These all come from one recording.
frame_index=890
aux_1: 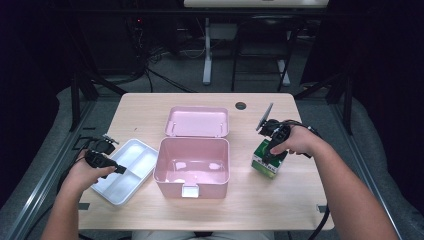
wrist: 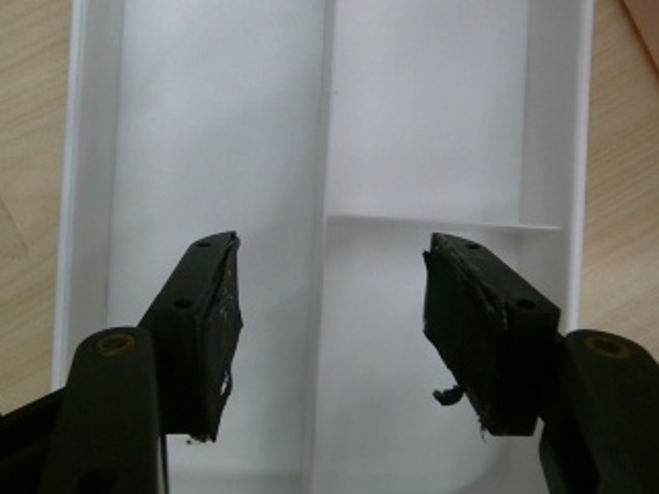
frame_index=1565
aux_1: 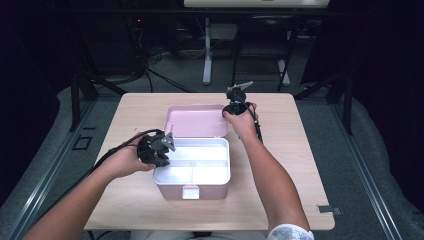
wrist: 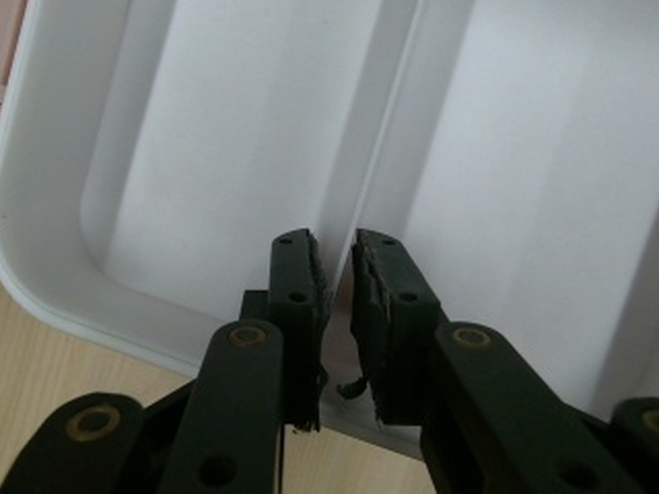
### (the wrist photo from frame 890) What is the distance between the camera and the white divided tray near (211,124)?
Depth: 0.159 metres.

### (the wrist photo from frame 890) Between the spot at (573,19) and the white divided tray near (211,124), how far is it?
roughly 0.140 metres

